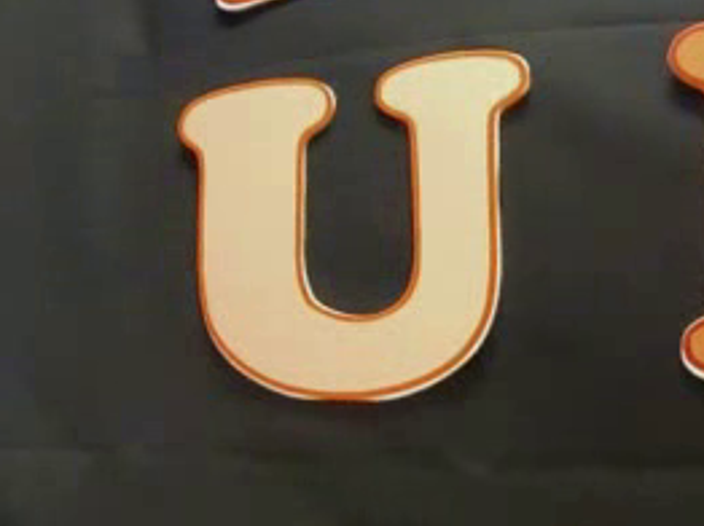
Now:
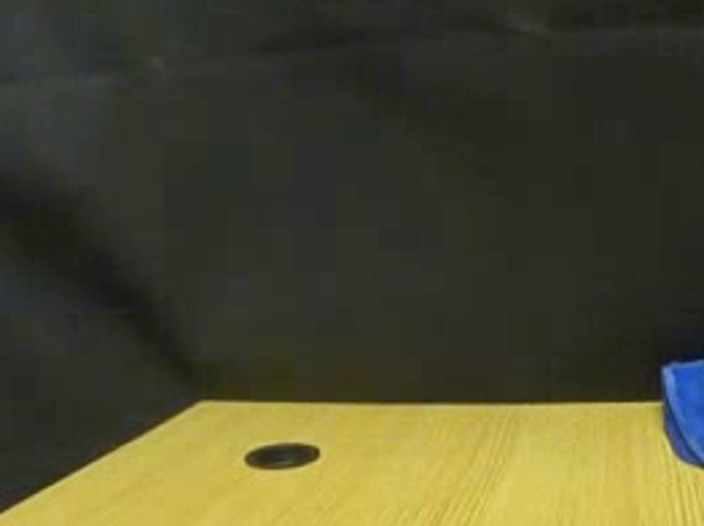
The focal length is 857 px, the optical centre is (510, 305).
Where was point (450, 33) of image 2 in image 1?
[402, 461]
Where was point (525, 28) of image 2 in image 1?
[469, 455]
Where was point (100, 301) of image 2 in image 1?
out of view
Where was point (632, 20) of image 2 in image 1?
[569, 451]
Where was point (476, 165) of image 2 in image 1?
out of view
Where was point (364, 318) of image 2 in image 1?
out of view
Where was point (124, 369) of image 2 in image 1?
out of view
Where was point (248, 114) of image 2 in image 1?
[216, 508]
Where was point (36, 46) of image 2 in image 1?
[23, 413]
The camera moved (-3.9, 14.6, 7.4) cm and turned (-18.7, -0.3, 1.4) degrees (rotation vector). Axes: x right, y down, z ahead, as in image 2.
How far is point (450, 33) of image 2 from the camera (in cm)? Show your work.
Match in image 1: (402, 461)
Lens distortion: too large to triangulate
Estimated depth ≈ 60.8 cm
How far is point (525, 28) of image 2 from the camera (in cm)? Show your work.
Match in image 1: (469, 455)
Lens distortion: too large to triangulate
Estimated depth ≈ 59.9 cm
